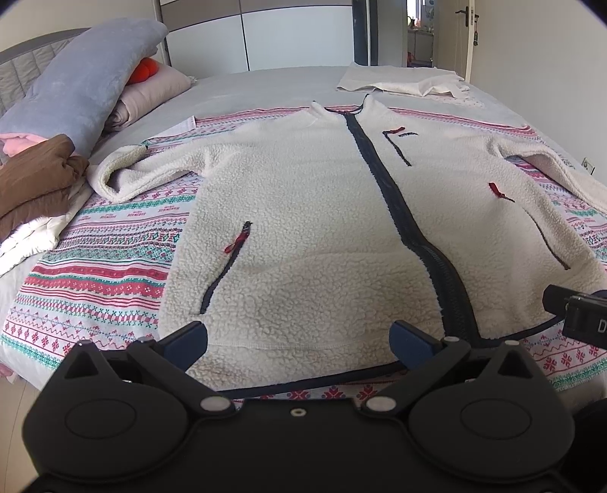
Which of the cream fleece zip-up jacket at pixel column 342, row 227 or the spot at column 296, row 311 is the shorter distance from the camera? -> the spot at column 296, row 311
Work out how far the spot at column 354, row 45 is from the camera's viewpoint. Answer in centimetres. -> 171.7 centimetres
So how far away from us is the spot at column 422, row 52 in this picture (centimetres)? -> 316.6 centimetres
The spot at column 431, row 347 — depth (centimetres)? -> 9.7 centimetres
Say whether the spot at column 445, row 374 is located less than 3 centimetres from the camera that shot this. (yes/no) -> no
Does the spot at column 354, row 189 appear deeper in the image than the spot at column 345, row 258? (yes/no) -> yes
